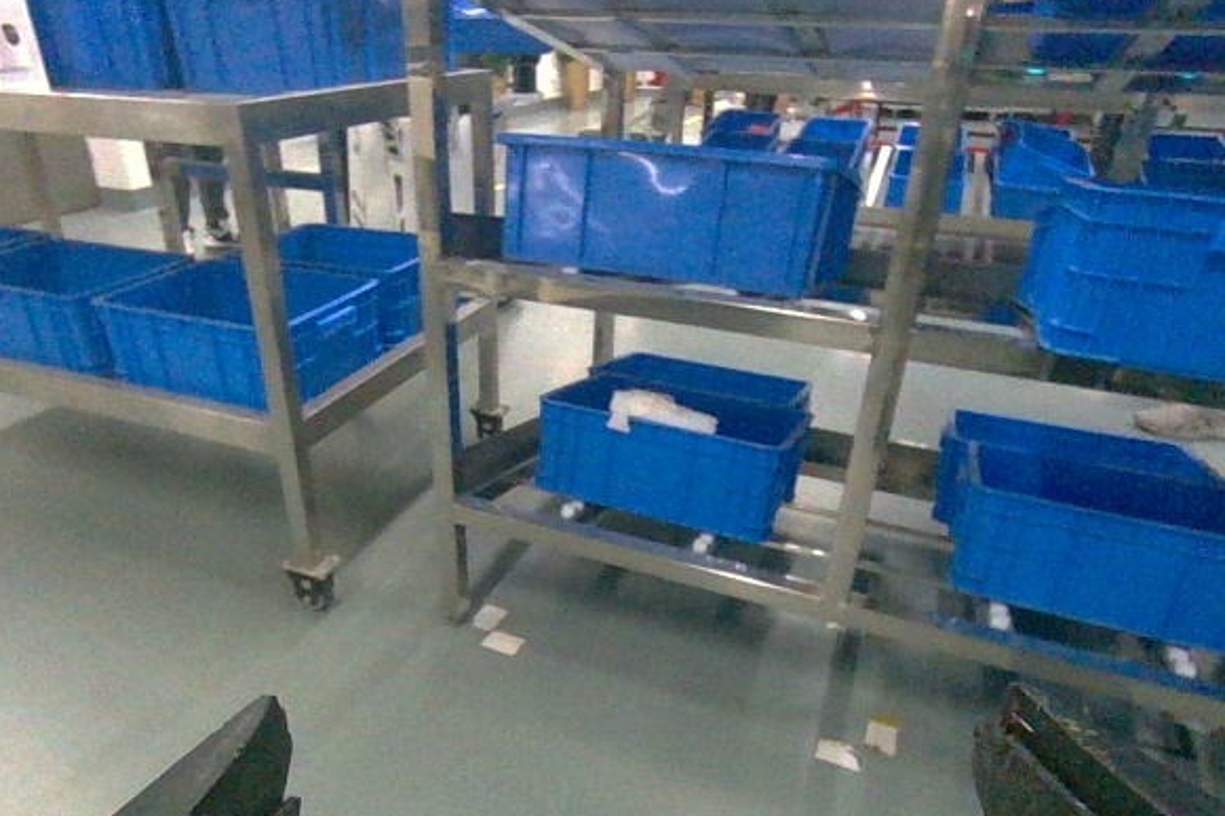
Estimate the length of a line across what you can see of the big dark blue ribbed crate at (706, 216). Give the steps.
Physical size ≈ 49.8 cm
Endpoints: (509, 193), (850, 233)
Size in pixels = √((850 - 509)² + (233 - 193)²) = 343 px
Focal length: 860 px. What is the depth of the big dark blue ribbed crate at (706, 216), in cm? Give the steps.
Depth = focal length × physical size / size in pixels = 860 × 49.8 / 343 = 124.9 cm
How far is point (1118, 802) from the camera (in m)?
0.079
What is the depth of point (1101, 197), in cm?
84.5
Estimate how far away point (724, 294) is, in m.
1.186
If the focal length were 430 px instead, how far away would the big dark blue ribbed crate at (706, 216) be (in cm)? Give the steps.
Depth = focal length × physical size / size in pixels = 430 × 49.8 / 343 = 62.4 cm
